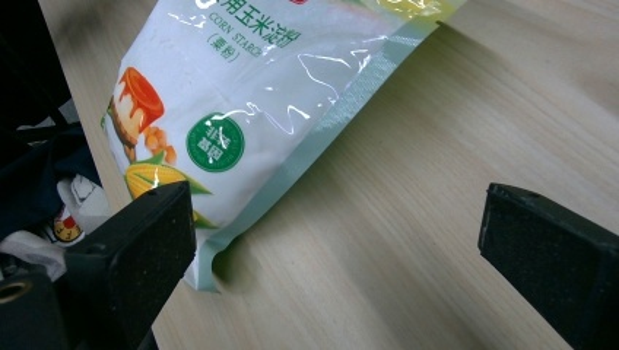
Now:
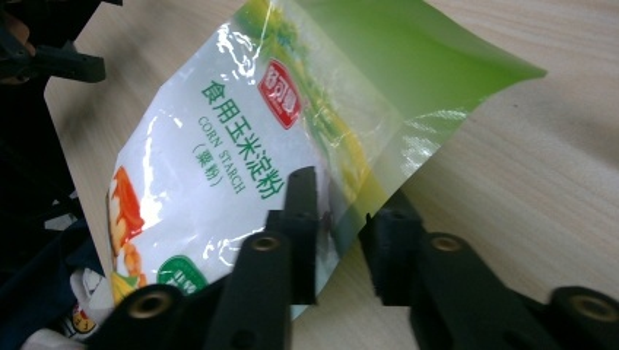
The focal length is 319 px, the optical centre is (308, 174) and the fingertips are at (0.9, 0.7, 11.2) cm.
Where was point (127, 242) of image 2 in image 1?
[148, 126]
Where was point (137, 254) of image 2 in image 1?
[161, 131]
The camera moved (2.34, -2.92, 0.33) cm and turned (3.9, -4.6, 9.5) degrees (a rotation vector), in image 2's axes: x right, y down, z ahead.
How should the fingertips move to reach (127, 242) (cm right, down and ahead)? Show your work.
Same point in image 1: (148, 126)
Lens distortion: small
Without the rotation = (148, 126) rotated by (-3.9, 4.6, -9.5) degrees = (176, 173)
Disparity in y = 173 - 242 = -69 px
Pixels from centre = 173 - 174 = -1 px
Depth = (focal length * move down - pixels from centre * move ahead) / disparity = (319 * (-2.92) - (-1) * 0.33) / (-69) = (-931.48 - (-0.33)) / (-69) = -931.15 / (-69) = 13.5 cm
Right of the camera = (x - centre x) * depth / focal length = (127 - 308) * 13.5 / 319 = -7.7 cm
Down from the camera = (y - centre y) * depth / focal length = (242 - 174) * 13.5 / 319 = 2.9 cm
Offset = (right, down, depth) - fingertips = (-7.7, 2.9, 13.5) - (0.9, 0.7, 11.2) = (-8.6, 2.2, 2.3) cm
Between the fingers? no
